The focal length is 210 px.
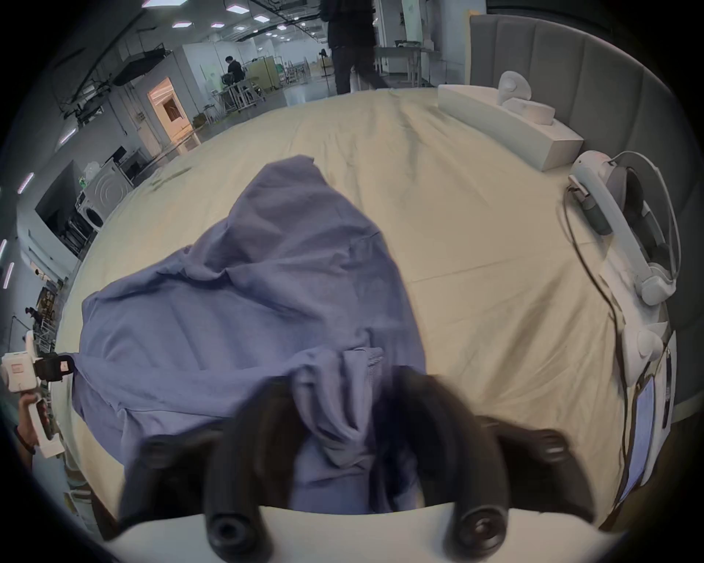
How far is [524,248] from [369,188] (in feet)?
0.557

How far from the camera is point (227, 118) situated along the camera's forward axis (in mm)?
3306

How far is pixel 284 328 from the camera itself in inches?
5.20

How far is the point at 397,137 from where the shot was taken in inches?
10.75

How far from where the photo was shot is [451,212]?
18.0cm

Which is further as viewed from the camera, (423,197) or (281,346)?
(423,197)

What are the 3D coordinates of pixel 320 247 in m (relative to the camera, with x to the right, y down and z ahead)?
(-0.024, -0.026, 0.157)

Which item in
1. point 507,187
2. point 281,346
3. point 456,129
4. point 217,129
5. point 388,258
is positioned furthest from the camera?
point 217,129

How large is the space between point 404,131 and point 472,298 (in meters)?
0.302

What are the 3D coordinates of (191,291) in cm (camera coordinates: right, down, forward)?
(-14.8, 0.9, 15.6)

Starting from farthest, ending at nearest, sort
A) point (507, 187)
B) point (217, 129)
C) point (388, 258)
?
point (217, 129) > point (507, 187) > point (388, 258)

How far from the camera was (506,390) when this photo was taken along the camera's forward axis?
101 mm

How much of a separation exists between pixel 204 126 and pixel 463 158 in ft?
21.681

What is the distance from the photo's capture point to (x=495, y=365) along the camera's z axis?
111 millimetres

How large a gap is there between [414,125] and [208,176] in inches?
15.83

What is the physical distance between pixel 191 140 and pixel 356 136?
18.296 ft

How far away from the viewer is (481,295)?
0.137m

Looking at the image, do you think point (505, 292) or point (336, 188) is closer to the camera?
point (505, 292)

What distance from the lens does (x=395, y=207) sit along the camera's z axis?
191 millimetres

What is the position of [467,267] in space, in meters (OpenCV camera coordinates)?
(0.092, -0.011, 0.150)

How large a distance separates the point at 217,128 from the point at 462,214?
16.950 ft

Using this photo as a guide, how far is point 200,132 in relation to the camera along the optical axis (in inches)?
132.13

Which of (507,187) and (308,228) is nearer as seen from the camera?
(308,228)
